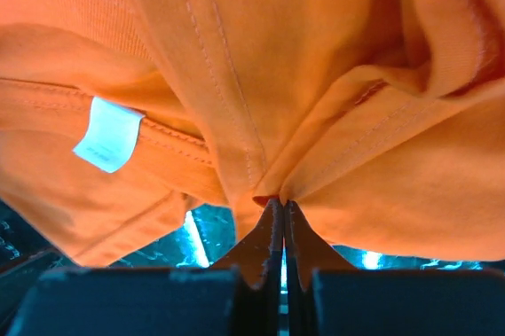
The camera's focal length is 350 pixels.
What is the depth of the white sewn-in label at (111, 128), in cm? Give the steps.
Physical size: about 2.8 cm
Edge pixels: (97, 165), (120, 107)
Apparent size = sqrt((120 - 97)^2 + (165 - 107)^2) = 62 px
Distance = focal length * physical size / apparent size = 350 * 2.8 / 62 = 15.8 cm
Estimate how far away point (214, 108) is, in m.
0.124
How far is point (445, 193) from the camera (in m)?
0.129
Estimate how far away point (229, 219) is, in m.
0.197
